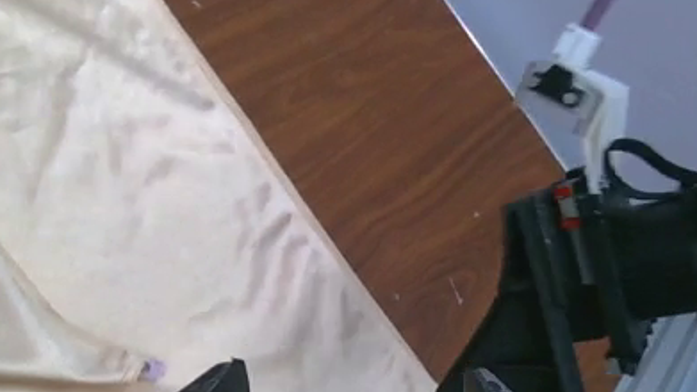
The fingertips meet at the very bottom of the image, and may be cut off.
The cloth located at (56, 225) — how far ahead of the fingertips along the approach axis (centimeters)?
20.7 cm
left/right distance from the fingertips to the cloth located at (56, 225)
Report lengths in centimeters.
left: 18.6 cm
